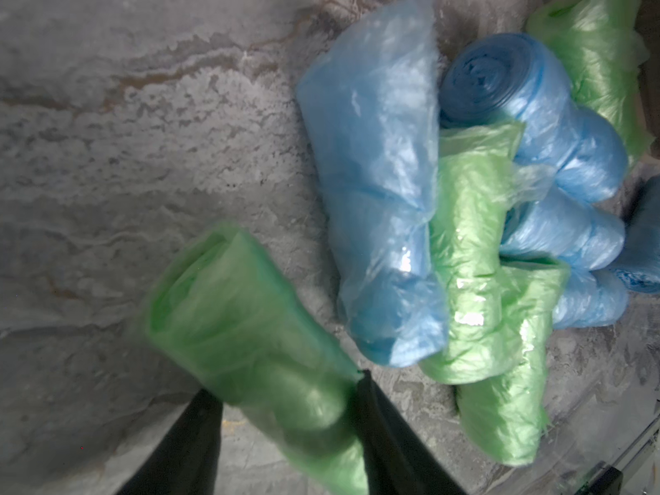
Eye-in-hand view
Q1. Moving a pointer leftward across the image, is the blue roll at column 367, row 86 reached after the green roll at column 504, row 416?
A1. yes

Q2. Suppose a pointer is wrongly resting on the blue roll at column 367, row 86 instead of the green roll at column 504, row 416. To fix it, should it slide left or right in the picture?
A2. right

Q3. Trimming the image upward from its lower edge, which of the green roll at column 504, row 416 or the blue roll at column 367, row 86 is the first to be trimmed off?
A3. the green roll

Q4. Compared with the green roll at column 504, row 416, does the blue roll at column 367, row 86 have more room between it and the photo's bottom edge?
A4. yes

